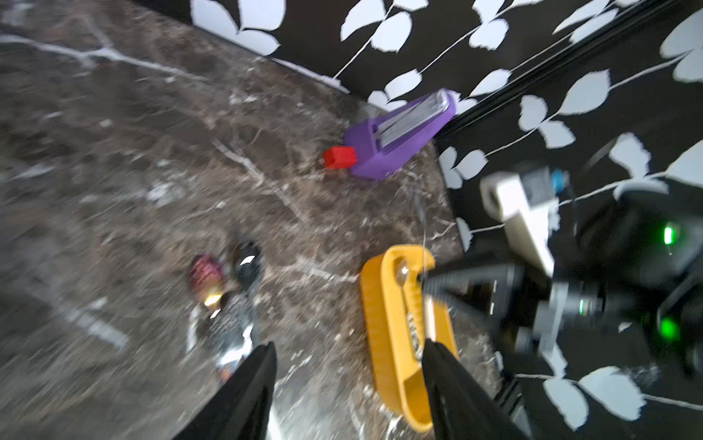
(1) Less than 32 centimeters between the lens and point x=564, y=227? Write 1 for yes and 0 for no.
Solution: 0
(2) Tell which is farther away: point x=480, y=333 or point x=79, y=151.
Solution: Point x=480, y=333
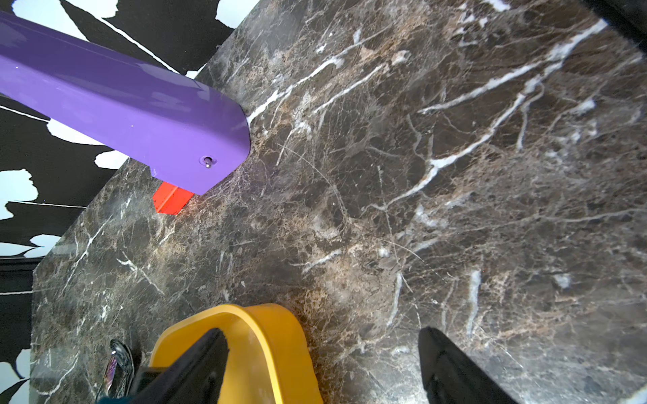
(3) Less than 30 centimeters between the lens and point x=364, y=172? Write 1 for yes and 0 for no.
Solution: 1
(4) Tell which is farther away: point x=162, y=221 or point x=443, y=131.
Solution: Point x=162, y=221
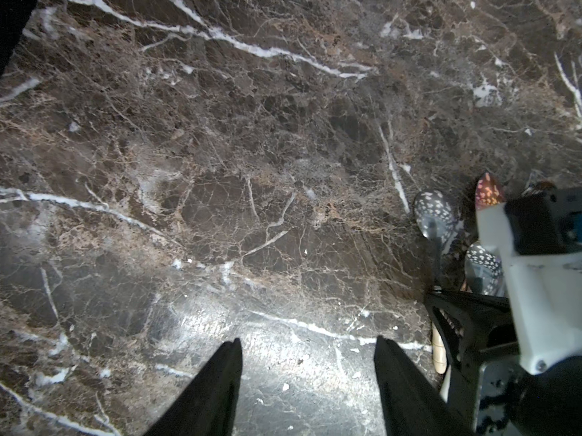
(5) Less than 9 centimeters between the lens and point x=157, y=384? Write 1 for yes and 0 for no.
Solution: 0
